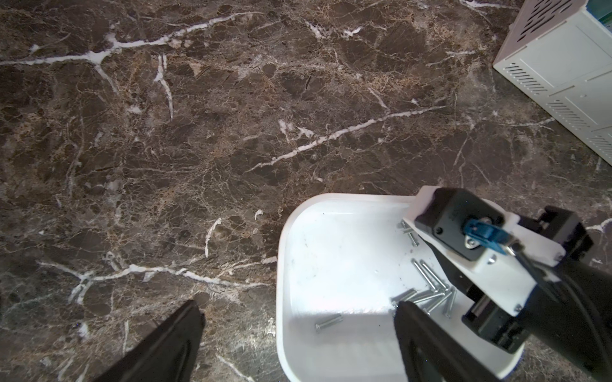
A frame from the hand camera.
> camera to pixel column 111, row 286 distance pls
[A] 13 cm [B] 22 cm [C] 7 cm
B
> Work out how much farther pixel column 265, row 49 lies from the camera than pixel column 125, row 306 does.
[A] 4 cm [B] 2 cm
A
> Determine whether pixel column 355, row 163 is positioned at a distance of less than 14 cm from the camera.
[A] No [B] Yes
A
